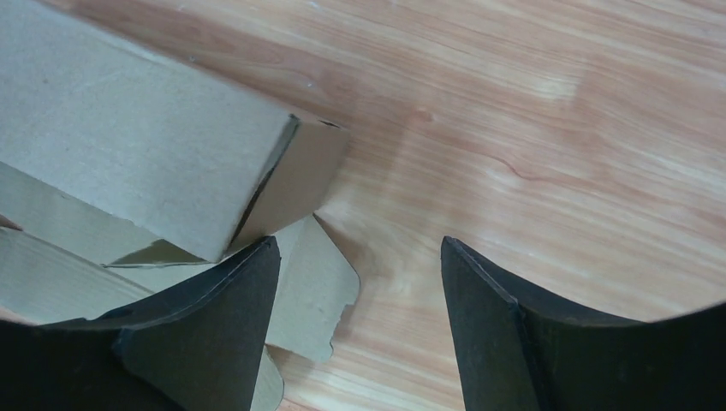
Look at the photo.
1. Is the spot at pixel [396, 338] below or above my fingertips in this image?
Below
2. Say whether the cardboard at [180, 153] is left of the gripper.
Yep
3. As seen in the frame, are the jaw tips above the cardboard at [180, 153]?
Nope
